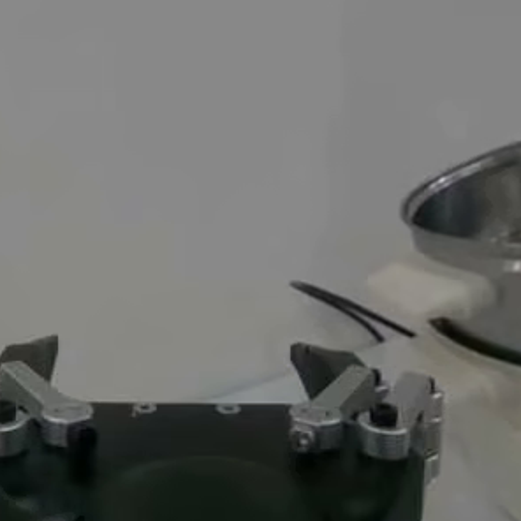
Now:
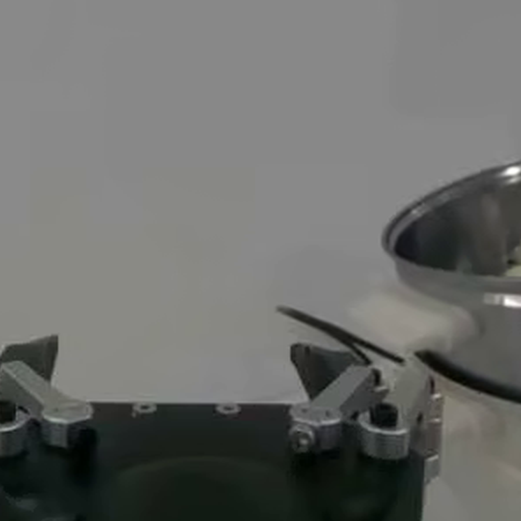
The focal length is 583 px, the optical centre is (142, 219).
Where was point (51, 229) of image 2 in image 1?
[69, 201]
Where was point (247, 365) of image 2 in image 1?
[261, 339]
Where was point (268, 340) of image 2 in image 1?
[282, 315]
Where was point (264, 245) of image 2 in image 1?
[281, 220]
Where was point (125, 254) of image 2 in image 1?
[142, 226]
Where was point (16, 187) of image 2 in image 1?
[35, 158]
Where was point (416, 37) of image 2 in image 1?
[438, 12]
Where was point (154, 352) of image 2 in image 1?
[168, 325]
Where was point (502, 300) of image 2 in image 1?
out of view
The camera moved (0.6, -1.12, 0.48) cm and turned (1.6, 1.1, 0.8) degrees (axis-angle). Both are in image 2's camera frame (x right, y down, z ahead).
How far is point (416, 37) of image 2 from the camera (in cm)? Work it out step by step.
Same point in image 1: (438, 12)
Lens distortion: small
With the camera's turn undone = (438, 12) rotated by (-1.6, -1.1, -0.8) degrees = (419, 28)
Parallax in y = 28 − 37 = -9 px, too small to triangulate
Depth by eye ≈ 64.9 cm
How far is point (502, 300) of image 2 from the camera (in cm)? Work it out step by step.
Same point in image 1: out of view, so can't triangulate
Depth by eye ≈ 30.5 cm
